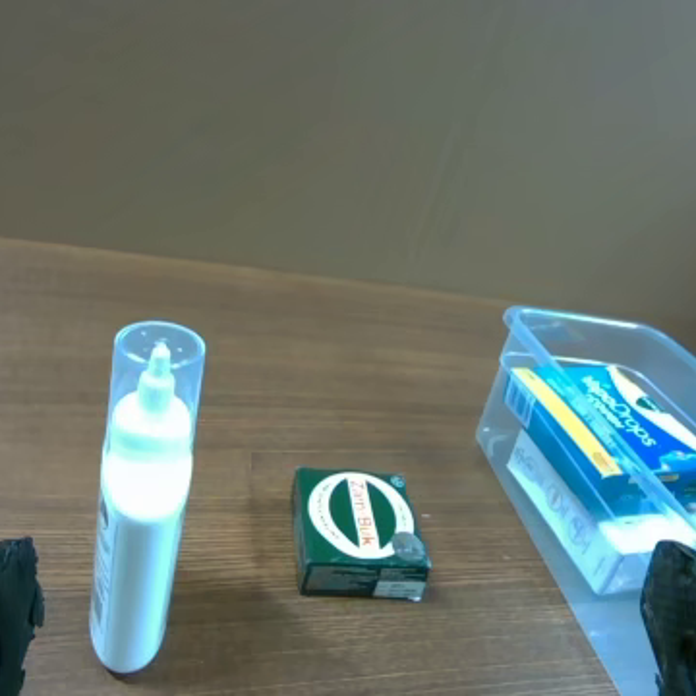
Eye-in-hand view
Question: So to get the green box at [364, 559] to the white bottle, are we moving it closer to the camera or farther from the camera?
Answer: closer

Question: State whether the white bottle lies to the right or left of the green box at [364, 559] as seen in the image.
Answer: left

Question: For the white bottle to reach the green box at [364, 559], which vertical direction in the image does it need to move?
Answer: down

